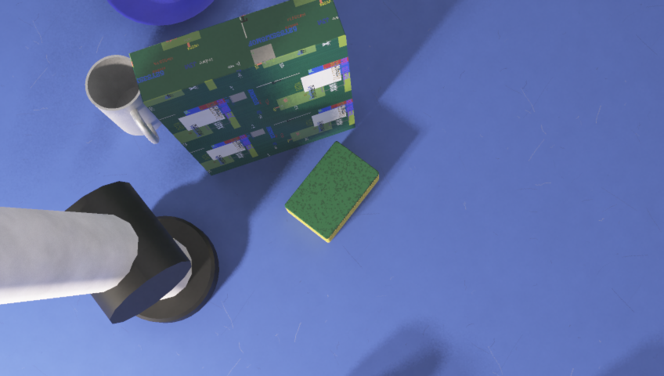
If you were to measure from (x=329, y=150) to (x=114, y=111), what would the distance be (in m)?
0.271

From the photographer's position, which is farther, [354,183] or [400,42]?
[400,42]

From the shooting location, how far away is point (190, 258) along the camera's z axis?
0.986 m

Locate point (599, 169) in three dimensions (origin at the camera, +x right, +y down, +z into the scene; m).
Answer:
(0.348, -0.024, 1.019)

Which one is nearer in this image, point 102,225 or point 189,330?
point 102,225

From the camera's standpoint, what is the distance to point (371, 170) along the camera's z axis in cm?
99.8

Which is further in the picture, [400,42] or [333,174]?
[400,42]

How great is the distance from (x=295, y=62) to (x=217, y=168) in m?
0.298

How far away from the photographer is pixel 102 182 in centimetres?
105.5

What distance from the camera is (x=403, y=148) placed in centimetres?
104.1

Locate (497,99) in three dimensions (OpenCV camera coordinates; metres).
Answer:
(0.222, -0.119, 1.047)

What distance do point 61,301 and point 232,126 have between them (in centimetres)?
35.3

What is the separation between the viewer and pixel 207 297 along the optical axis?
0.996 meters

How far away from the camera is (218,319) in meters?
1.008

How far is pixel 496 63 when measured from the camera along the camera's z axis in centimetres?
105.7

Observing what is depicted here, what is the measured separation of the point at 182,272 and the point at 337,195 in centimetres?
23.7

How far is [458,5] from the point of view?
1078mm
